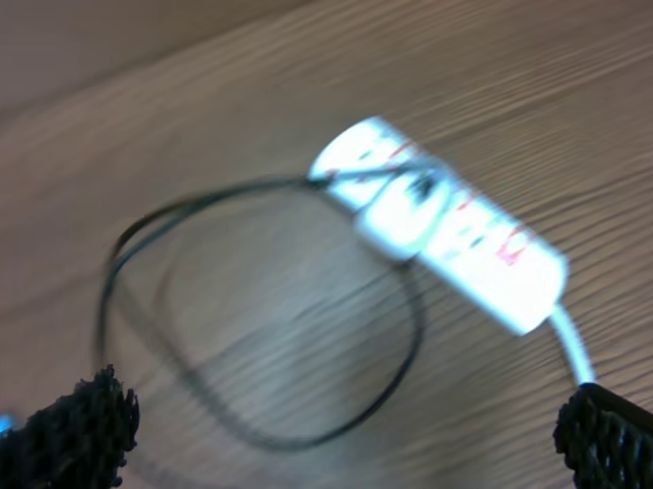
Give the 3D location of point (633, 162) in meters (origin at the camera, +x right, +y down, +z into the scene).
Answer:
(0.256, -0.069, 0.348)

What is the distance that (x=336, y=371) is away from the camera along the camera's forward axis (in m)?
0.335

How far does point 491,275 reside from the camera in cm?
31.5

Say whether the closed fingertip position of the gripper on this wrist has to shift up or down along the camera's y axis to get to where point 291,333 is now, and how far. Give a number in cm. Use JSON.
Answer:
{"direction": "down", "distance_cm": 3.4}

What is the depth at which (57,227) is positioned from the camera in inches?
14.69

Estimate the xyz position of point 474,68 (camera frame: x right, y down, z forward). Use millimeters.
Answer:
(129, -153, 373)

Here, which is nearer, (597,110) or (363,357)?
(363,357)

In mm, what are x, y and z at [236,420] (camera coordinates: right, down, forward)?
(-67, 132, 334)

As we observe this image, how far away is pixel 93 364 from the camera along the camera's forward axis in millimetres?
350

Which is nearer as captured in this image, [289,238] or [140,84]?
[289,238]

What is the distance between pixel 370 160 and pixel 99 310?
0.241 m

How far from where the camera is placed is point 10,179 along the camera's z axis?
0.384 m

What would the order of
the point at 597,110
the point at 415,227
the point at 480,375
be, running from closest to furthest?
the point at 415,227
the point at 480,375
the point at 597,110

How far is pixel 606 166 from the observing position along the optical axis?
34.9 cm

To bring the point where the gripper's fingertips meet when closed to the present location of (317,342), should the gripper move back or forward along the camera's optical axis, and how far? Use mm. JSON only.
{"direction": "forward", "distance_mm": 246}

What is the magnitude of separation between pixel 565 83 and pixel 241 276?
319 millimetres

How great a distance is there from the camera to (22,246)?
0.372 metres

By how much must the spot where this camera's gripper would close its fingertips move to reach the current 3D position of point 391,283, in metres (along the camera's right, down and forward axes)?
(0.045, -0.004, 0.250)

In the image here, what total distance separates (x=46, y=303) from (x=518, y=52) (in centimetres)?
44.4

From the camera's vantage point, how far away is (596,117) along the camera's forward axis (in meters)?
0.357

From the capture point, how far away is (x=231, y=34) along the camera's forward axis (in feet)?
1.296

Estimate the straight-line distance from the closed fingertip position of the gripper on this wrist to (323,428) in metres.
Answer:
0.255

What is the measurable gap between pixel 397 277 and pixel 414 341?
0.166 ft

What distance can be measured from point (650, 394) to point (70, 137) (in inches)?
20.12

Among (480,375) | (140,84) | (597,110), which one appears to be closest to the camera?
(480,375)

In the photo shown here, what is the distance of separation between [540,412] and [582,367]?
0.048m
